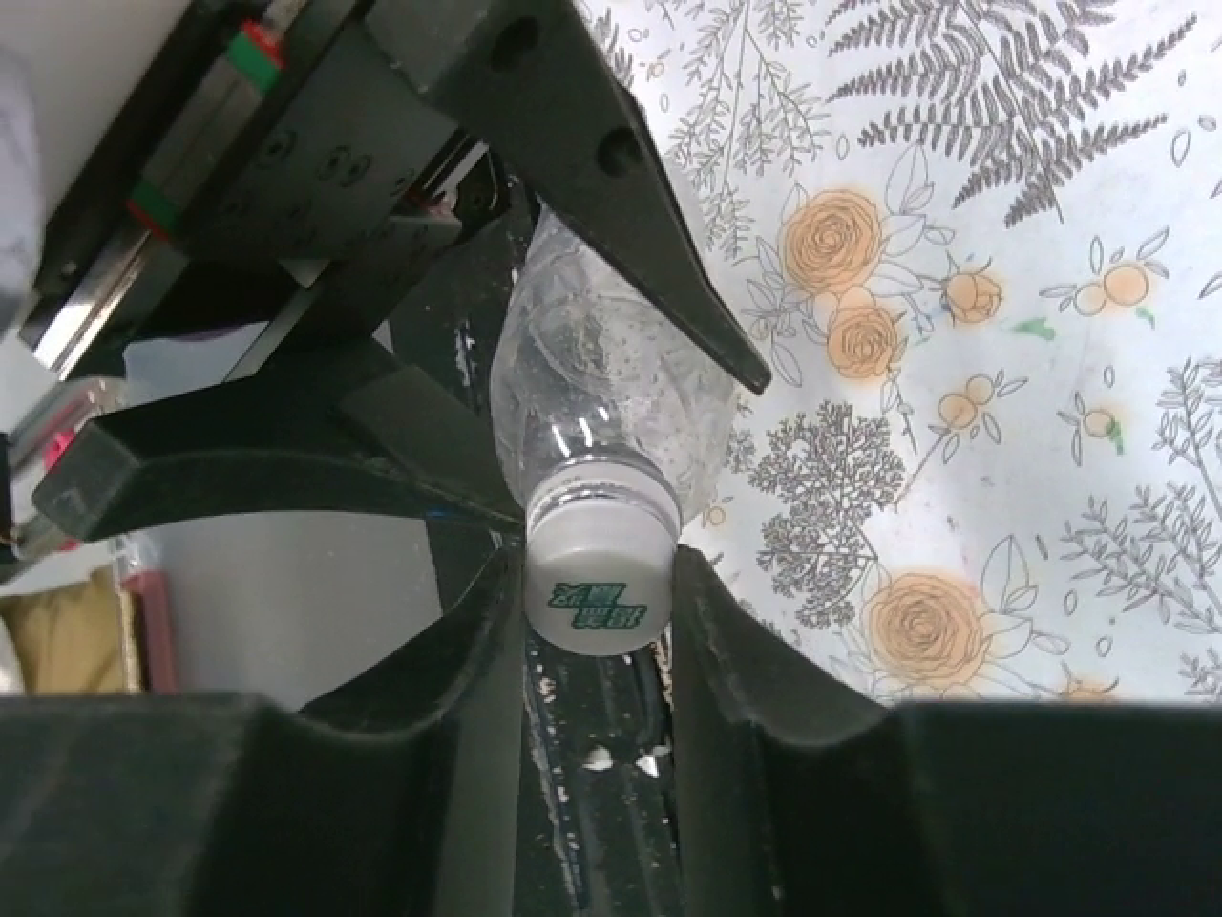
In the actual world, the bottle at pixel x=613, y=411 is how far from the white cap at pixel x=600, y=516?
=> roughly 29 mm
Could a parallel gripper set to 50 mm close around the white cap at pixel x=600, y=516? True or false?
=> true
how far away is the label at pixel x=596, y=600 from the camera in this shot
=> The label at pixel x=596, y=600 sits about 137 mm away.
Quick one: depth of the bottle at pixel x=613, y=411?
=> 158 mm from the camera.
